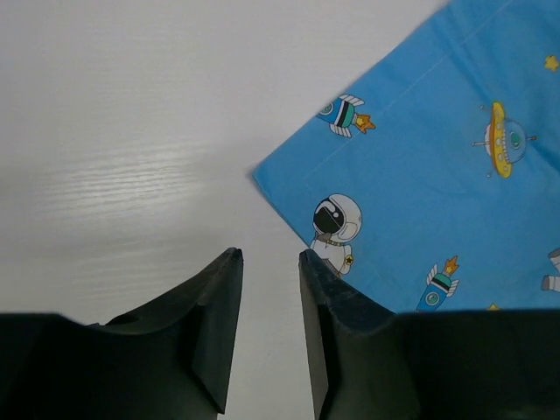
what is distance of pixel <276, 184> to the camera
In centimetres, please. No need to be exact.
23 cm
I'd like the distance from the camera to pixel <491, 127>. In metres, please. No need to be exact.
0.25 m
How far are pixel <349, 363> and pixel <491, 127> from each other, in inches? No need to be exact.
10 in
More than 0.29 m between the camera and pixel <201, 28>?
no
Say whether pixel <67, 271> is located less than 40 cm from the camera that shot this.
yes
